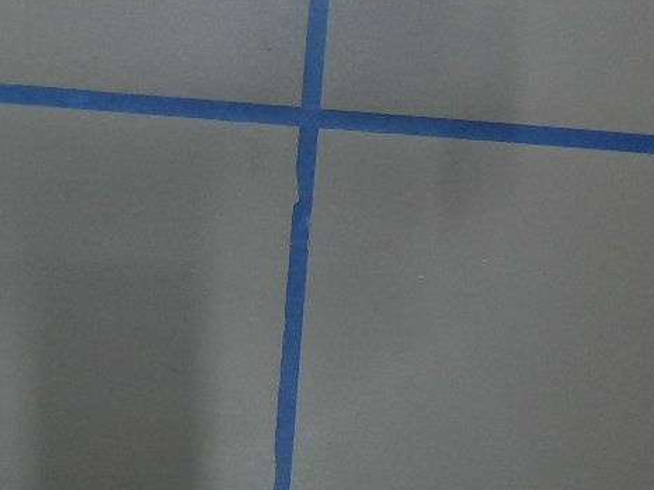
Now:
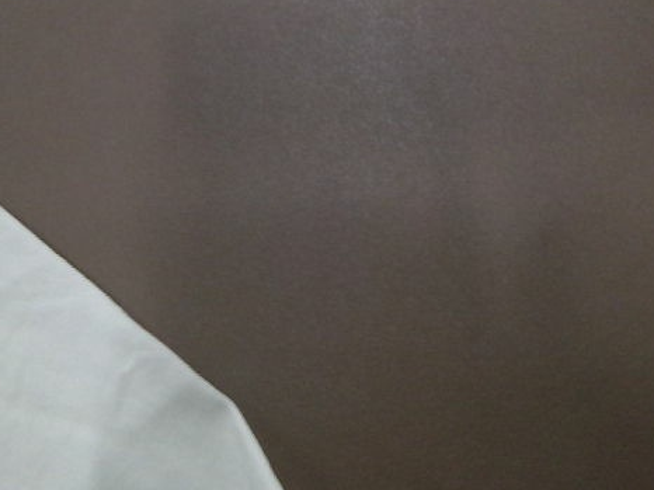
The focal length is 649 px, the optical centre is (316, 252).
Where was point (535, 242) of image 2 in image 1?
[6, 269]
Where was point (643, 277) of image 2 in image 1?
[58, 293]
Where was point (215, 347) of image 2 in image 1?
out of view
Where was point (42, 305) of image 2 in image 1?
out of view
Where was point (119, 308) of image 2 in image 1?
out of view
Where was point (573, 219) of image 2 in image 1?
[27, 259]
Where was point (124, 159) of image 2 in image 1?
out of view
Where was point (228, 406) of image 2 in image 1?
out of view
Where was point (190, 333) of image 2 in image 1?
out of view
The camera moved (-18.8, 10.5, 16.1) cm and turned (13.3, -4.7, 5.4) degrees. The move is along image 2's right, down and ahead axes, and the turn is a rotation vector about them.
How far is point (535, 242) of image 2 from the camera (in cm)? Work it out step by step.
Same point in image 1: (6, 269)
Lens distortion: small
Corrected for the turn = (6, 269) rotated by (-13.3, 4.7, -5.4) degrees = (69, 447)
Disparity in x = 69 - 535 = -466 px
Pixels from centre = 69 - 316 = -247 px
Depth = (focal length * move right - pixels from centre * move ahead) / disparity = (649 * (-18.8) - (-247) * 16.1) / (-466) = (-12201.2 - (-3976.7)) / (-466) = -8224.5 / (-466) = 17.6 cm
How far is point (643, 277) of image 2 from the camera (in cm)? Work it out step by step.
Same point in image 1: (58, 293)
Lens distortion: small
Corrected for the turn = (58, 293) rotated by (-13.3, 4.7, -5.4) degrees = (120, 468)
Disparity in x = 120 - 643 = -523 px
Pixels from centre = 120 - 316 = -196 px
Depth = (focal length * move right - pixels from centre * move ahead) / disparity = (649 * (-18.8) - (-196) * 16.1) / (-523) = (-12201.2 - (-3155.6)) / (-523) = -9045.6 / (-523) = 17.3 cm
